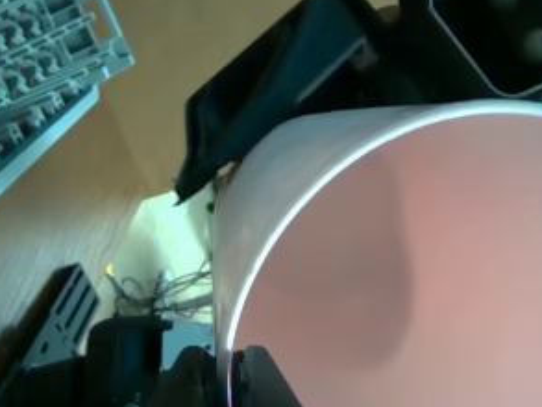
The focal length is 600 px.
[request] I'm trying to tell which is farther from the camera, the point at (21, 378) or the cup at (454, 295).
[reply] The point at (21, 378).
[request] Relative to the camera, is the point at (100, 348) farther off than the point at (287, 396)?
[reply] Yes.
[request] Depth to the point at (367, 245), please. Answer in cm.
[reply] 15.1 centimeters.
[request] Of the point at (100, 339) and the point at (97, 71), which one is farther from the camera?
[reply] The point at (97, 71).
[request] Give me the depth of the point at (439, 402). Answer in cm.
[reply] 14.0 centimeters.
